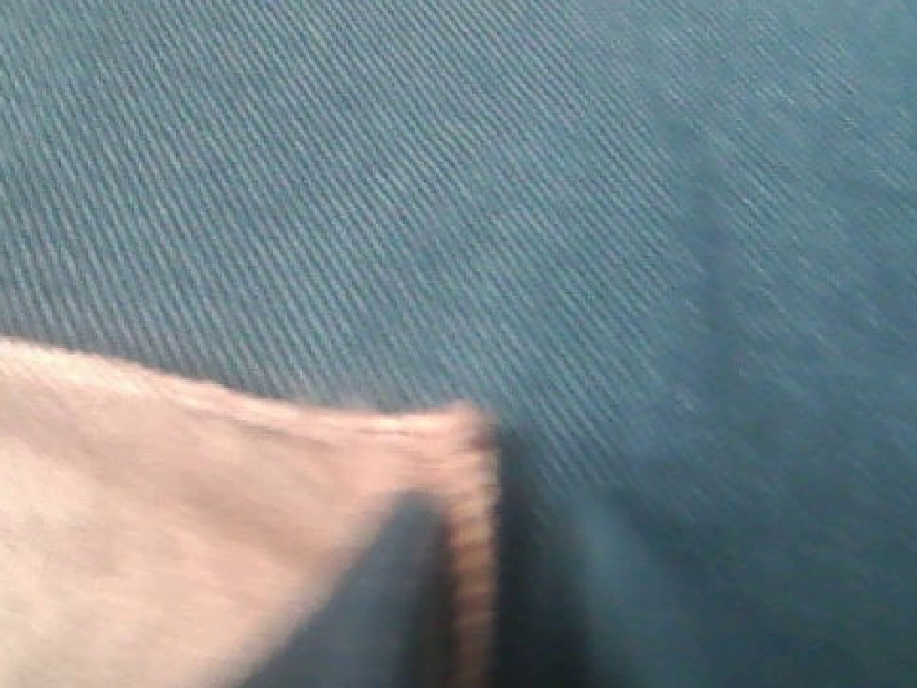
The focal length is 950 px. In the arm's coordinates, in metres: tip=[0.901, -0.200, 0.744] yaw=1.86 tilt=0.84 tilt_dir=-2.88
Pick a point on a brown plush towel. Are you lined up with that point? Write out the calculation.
Brown plush towel: pixel (117, 532)
Spot straight below the gripper: (495, 594)
Error right in the image ≈ -0.057 m
Error up in the image ≈ 0.010 m
Image right, in the arm's axes = (cos(yaw), sin(yaw)) = (cos(1.86), sin(1.86)) = (-0.285, 0.958)
Image up, in the arm's axes = (-sin(yaw), cos(yaw)) = (-0.958, -0.285)
Move = error right × image right + error up × image up = -0.057 × (-0.285, 0.958) + 0.010 × (-0.958, -0.285) = (0.007, -0.057) m
Target = tip + move = (0.901, -0.200) + (0.007, -0.057) = (0.908, -0.257) m
Distance to move = √(0.007² + (-0.057)²) = 0.057 m
Lined up (within 0.02 m)? 0.057 ≥ 0.02, so no
